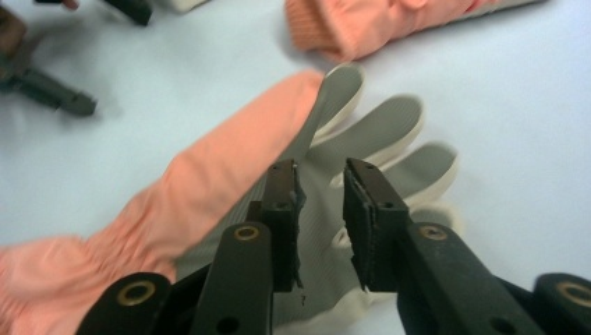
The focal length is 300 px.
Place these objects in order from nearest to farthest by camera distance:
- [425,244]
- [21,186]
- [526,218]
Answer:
[425,244]
[526,218]
[21,186]

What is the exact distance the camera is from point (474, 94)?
198 millimetres

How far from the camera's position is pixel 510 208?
0.535 feet

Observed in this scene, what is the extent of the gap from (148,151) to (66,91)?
0.061 metres

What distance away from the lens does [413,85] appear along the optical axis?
205mm

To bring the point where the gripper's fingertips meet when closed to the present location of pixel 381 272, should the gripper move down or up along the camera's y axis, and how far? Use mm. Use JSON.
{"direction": "down", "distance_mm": 20}

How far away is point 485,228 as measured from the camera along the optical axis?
15.9 cm

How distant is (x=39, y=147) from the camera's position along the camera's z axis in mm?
204

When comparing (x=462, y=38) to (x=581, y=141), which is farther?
(x=462, y=38)

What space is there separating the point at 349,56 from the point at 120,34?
7.46 inches

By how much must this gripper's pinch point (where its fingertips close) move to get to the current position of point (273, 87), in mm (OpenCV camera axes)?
(-23, -60, 92)

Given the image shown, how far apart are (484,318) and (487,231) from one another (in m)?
0.133

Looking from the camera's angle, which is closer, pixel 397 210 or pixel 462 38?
pixel 397 210

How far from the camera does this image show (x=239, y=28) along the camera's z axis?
0.241 metres

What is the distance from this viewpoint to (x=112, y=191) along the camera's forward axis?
0.186m

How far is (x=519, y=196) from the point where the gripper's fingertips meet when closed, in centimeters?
12.7

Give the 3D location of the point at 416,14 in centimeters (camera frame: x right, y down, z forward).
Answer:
(8.0, -10.1, 20.0)

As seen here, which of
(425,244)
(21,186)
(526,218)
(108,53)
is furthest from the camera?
(108,53)

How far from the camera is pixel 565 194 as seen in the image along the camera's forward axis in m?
0.164

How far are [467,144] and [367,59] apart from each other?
0.090 meters

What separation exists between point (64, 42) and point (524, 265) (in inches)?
13.94

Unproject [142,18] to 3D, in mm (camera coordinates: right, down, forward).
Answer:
(-123, -120, 243)

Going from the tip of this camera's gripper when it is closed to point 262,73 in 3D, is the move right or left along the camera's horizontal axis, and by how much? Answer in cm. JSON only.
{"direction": "left", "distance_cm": 3.2}

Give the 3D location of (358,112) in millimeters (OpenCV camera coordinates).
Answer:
(42, -36, 197)

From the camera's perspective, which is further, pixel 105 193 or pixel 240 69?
pixel 240 69

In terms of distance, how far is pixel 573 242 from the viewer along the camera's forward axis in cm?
15.3

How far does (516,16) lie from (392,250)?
0.250 metres
